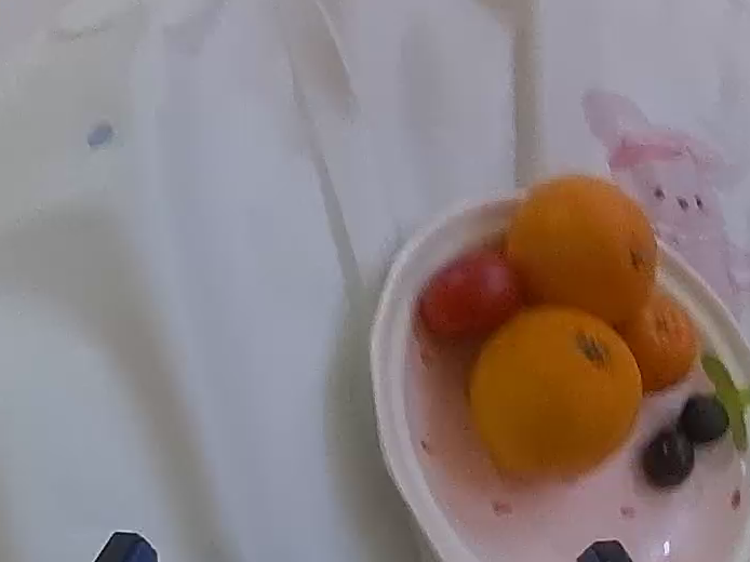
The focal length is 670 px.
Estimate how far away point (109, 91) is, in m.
0.218
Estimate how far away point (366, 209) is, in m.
0.258
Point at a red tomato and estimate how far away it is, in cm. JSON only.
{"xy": [477, 292], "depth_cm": 23.4}
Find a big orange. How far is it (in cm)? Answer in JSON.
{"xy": [554, 385], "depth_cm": 20.9}
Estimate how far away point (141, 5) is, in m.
0.244
